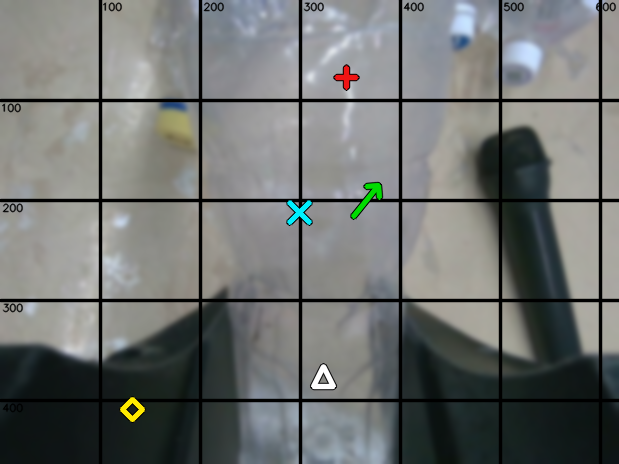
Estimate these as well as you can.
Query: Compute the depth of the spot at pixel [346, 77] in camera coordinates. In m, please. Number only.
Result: 0.06
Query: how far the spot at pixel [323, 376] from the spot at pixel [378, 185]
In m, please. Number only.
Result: 0.04
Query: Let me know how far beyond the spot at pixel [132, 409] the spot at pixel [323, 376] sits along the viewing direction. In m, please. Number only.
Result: 0.03
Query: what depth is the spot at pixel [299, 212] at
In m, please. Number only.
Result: 0.07
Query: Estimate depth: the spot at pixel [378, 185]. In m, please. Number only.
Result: 0.07
